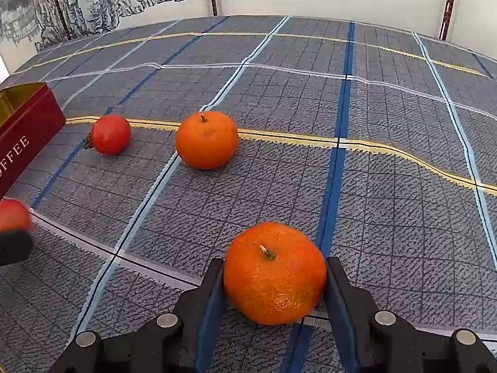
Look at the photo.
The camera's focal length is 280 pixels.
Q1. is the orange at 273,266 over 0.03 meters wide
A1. Yes

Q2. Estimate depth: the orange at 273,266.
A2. About 96 millimeters from the camera.

